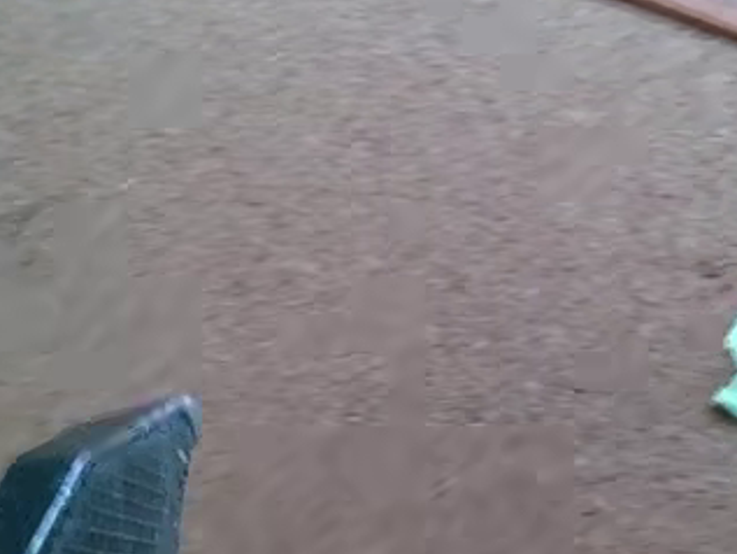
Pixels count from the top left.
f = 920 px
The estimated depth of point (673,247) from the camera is 205 mm.
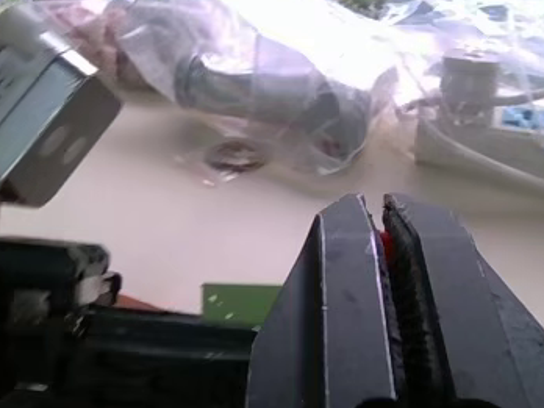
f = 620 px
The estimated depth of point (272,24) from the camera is 450 mm.
